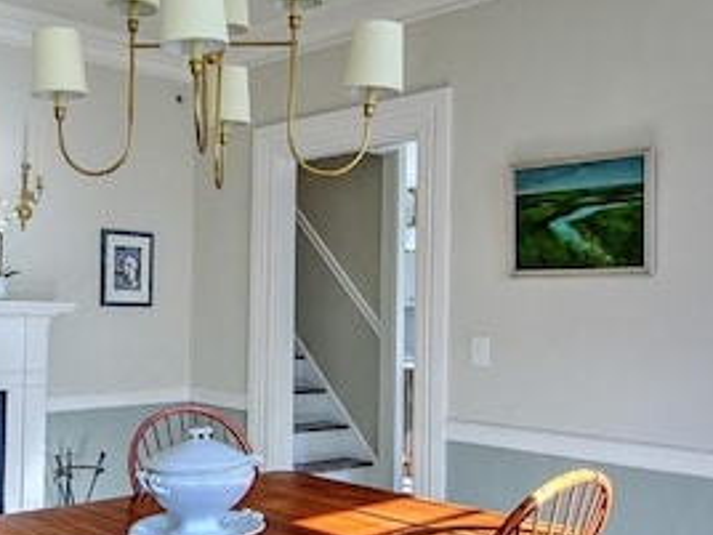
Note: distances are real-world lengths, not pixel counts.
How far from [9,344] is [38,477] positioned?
64cm

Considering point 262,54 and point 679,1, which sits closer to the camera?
point 679,1

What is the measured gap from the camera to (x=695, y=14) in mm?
3370

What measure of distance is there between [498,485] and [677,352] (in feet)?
2.82

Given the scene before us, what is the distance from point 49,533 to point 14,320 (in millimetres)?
2073

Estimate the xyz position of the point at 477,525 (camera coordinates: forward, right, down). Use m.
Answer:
(2.39, 0.30, 0.66)

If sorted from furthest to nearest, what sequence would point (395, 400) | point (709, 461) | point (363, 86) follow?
point (395, 400)
point (709, 461)
point (363, 86)

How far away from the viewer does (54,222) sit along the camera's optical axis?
4260 mm

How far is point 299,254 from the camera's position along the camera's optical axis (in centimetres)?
604

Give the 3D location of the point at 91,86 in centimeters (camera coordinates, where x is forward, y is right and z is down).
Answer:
(444, -133, -91)

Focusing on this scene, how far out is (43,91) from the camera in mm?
2134

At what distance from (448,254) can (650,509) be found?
1.22 m

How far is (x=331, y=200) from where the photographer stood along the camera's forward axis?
594 centimetres

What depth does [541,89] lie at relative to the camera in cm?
369

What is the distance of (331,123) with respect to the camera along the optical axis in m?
4.33

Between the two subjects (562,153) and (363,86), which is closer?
(363,86)

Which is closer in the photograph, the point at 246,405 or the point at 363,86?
the point at 363,86

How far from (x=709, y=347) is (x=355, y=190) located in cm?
288

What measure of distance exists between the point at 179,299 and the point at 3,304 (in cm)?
118

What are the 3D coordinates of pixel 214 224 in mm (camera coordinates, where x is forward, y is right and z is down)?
(4814, -767, -228)

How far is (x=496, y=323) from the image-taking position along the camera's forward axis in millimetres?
3747

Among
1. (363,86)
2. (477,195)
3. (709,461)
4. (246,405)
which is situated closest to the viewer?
(363,86)

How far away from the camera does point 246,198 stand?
4.69 m
